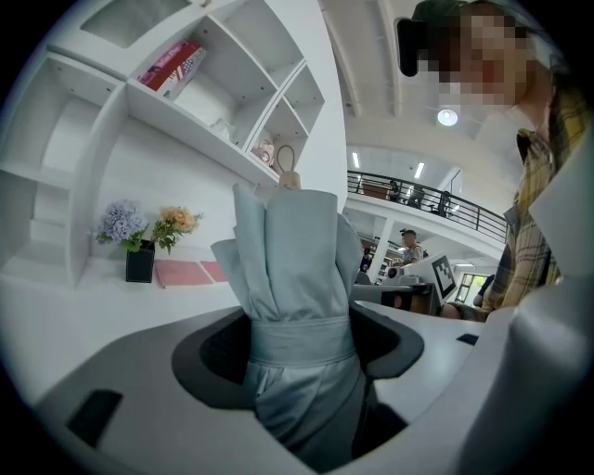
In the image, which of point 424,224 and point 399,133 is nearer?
point 424,224

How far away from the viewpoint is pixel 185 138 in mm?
354

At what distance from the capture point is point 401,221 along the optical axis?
3.079 meters

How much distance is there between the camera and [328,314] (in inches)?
3.29

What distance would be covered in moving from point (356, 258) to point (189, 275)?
60.9cm

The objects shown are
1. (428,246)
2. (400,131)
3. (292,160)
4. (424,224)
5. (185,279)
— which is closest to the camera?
(185,279)

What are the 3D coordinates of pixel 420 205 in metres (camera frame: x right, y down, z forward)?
(3.452, -0.885, 3.144)

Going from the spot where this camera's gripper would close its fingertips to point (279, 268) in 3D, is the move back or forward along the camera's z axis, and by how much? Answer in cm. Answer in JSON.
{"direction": "back", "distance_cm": 2.2}

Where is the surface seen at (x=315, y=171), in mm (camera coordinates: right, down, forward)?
(164, -613, 1230)

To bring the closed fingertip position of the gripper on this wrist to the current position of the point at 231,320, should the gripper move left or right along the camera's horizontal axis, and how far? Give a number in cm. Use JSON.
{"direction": "left", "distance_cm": 4.8}

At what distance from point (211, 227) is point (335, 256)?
699 millimetres

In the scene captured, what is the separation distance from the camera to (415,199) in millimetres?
3295

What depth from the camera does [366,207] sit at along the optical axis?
3.513 m

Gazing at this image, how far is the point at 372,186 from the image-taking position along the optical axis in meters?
3.761

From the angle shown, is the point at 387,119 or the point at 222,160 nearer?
the point at 222,160

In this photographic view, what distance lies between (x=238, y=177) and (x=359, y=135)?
5113mm

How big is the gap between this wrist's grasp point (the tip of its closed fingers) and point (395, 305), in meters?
0.123

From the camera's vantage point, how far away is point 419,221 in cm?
286.7

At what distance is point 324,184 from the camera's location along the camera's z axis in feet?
4.853

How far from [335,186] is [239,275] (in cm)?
189.9

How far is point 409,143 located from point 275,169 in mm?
5090

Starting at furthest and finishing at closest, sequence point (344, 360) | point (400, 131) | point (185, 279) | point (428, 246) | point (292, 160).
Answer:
point (428, 246), point (400, 131), point (292, 160), point (185, 279), point (344, 360)

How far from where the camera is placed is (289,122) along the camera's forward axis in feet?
1.870

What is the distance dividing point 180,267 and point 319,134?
55.17 inches

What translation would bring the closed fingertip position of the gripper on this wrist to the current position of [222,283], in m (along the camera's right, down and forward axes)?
(-0.321, 0.140, 0.421)

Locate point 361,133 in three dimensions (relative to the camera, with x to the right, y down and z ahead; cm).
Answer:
(216.8, -352.8, 388.2)

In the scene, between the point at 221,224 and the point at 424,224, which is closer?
the point at 221,224
